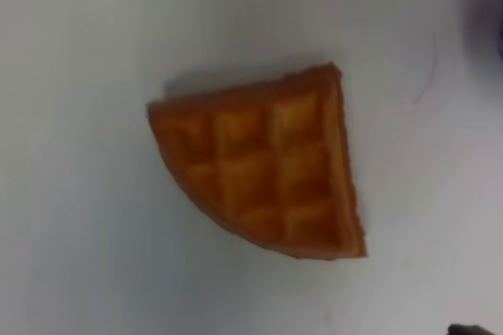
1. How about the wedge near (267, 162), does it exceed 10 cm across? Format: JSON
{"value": false}
